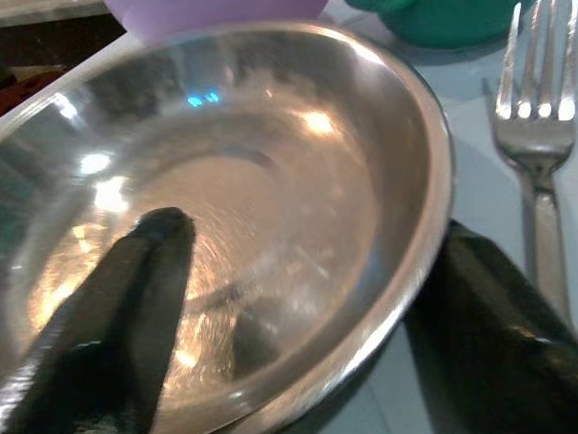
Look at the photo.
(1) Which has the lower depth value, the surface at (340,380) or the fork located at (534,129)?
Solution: The surface at (340,380)
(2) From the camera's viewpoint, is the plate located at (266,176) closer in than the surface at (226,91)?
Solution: Yep
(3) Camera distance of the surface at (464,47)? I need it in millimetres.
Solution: 164 millimetres
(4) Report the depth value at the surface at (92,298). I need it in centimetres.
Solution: 6.3 centimetres
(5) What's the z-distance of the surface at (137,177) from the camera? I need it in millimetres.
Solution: 168 millimetres
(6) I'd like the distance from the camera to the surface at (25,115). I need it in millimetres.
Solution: 161 millimetres
